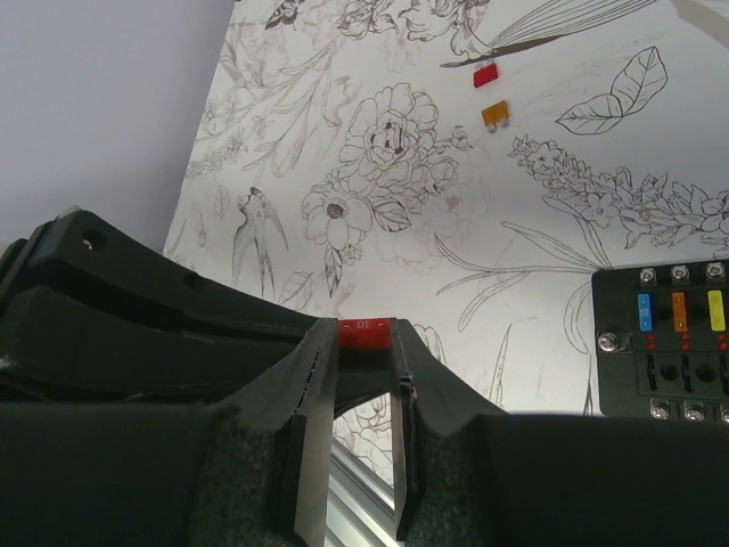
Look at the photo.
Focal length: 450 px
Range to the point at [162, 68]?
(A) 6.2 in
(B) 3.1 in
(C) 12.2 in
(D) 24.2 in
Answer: (D) 24.2 in
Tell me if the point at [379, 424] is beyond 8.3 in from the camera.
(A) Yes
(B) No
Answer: (A) Yes
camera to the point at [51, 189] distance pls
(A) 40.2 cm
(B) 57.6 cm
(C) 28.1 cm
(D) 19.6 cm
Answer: (B) 57.6 cm
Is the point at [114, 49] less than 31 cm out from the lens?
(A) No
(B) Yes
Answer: (A) No
